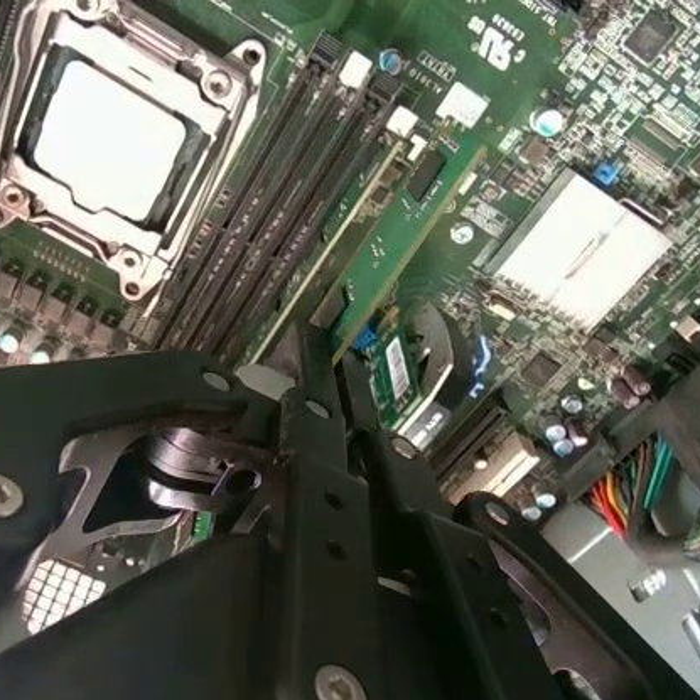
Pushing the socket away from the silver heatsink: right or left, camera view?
left
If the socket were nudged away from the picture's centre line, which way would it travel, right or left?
left
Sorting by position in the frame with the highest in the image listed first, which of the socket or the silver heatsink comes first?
the socket
